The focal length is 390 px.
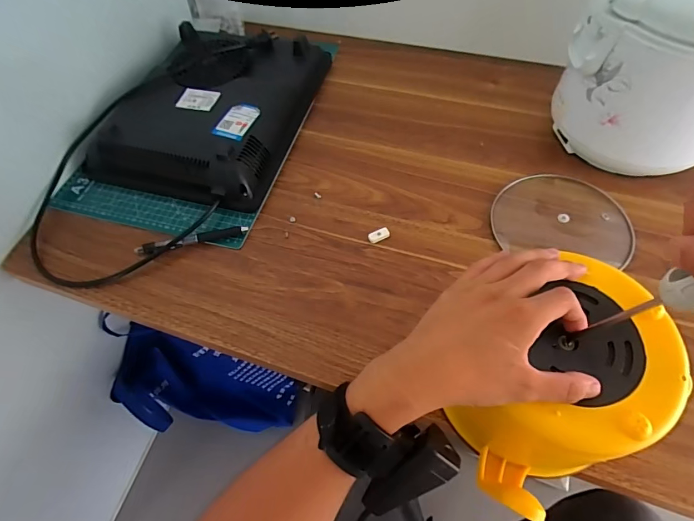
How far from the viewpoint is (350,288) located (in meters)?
0.45

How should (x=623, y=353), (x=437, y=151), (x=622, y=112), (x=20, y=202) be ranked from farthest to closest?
(x=20, y=202) → (x=437, y=151) → (x=622, y=112) → (x=623, y=353)

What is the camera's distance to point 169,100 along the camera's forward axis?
57.1 centimetres

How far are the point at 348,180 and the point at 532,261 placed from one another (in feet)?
0.99

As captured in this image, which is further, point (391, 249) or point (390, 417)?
point (391, 249)

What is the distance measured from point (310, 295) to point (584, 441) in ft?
0.94

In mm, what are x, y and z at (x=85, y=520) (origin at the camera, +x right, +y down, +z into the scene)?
(-604, 600, 903)

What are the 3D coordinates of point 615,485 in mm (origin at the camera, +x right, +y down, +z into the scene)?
(233, 195, 338)

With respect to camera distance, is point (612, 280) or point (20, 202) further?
point (20, 202)

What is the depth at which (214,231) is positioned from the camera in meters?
0.50

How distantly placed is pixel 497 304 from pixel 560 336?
8.0 cm

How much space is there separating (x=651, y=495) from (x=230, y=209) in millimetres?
526

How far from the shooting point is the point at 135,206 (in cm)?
53.3

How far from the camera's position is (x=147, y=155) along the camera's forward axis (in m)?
0.52

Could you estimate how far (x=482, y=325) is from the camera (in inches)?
10.00

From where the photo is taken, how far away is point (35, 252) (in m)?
0.51

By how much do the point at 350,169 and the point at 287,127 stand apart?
0.14m

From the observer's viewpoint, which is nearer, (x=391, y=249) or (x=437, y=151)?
(x=391, y=249)

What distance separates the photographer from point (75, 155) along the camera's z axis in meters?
0.57

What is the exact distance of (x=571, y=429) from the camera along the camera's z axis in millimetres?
261

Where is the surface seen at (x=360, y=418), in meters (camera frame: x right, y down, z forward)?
(0.008, 0.099, 0.245)

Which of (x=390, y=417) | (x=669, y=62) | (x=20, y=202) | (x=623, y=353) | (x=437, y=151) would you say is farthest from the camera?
(x=20, y=202)

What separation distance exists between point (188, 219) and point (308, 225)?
16.3 cm
